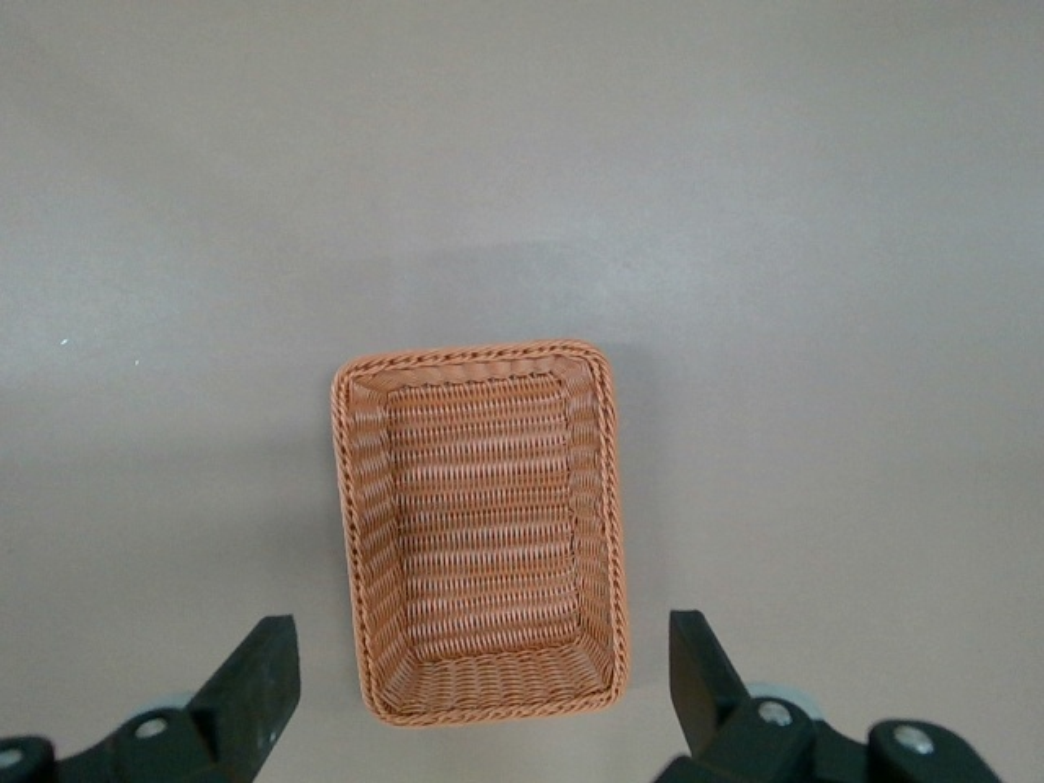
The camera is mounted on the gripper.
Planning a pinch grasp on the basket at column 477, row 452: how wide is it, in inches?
Roughly 9.6 inches
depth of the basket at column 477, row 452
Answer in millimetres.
Roughly 606 millimetres
